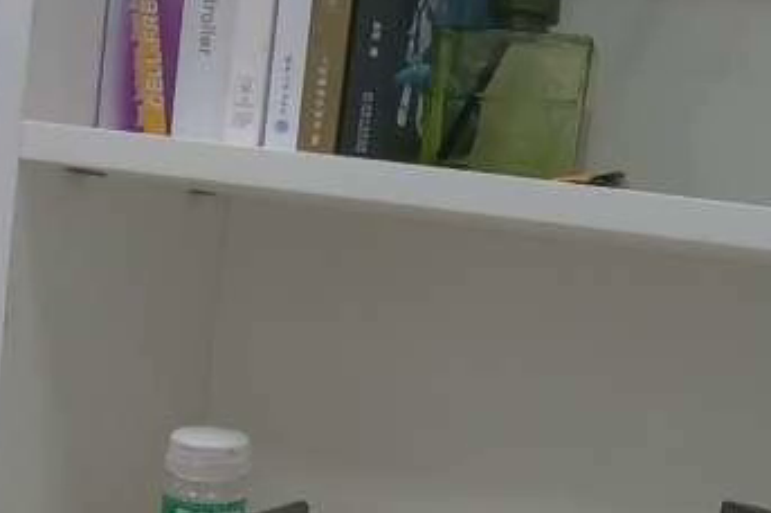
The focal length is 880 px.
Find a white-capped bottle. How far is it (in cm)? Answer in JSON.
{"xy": [203, 489], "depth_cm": 43.2}
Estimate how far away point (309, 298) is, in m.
0.642
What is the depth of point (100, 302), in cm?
50.0
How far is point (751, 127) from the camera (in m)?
0.594
